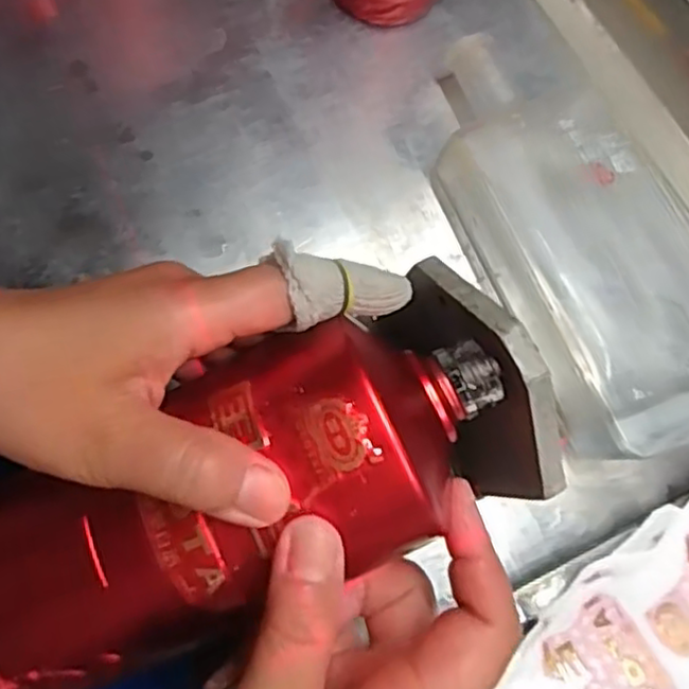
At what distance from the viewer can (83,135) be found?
0.368 m

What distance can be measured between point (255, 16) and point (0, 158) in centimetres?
18.3

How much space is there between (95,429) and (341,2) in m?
0.317

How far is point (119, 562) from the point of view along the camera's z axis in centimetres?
24.9

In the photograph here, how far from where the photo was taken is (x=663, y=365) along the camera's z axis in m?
0.341

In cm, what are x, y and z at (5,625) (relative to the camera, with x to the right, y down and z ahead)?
(-11.8, 9.3, 24.7)

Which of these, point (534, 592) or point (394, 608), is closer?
point (394, 608)

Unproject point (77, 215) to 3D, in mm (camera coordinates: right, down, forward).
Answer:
(-152, -74, 362)

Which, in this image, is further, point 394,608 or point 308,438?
point 394,608

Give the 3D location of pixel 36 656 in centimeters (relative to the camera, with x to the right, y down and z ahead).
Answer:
(-10.6, 10.1, 24.6)

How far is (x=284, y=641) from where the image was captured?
214mm

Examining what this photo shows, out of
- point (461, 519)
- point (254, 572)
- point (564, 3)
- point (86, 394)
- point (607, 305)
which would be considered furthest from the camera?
point (564, 3)

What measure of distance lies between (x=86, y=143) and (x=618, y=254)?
29.2 cm

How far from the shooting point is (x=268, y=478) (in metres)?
0.215

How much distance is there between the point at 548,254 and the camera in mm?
347

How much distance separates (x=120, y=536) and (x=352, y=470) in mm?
91

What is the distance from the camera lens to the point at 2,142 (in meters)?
0.362

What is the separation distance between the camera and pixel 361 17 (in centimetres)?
39.7

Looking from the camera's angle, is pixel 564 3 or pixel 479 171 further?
pixel 564 3

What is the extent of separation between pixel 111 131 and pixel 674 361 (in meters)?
0.313

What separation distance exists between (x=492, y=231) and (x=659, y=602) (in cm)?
17.9

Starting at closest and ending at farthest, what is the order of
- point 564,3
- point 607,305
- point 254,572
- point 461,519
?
point 254,572 < point 461,519 < point 607,305 < point 564,3

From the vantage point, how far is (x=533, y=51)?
0.423 meters
